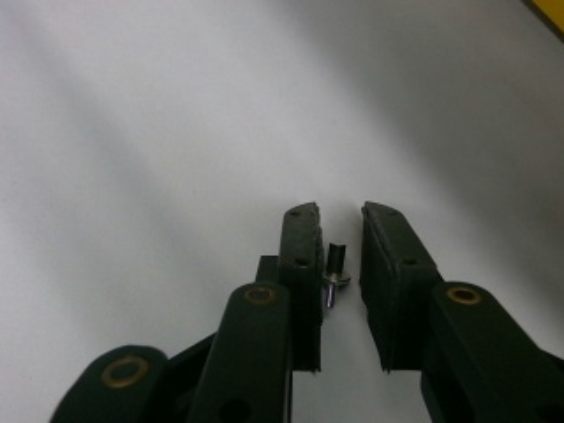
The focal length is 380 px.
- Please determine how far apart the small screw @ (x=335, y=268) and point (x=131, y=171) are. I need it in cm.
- ~7.2 centimetres
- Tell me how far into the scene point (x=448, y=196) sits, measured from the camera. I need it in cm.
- Looks like 11.1 centimetres.
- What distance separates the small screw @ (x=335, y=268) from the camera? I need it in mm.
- 92 millimetres or so.
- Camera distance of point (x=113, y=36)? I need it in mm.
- Estimated at 131 millimetres.
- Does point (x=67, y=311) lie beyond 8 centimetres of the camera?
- yep
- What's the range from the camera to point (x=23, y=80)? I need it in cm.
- Its depth is about 13.1 centimetres.
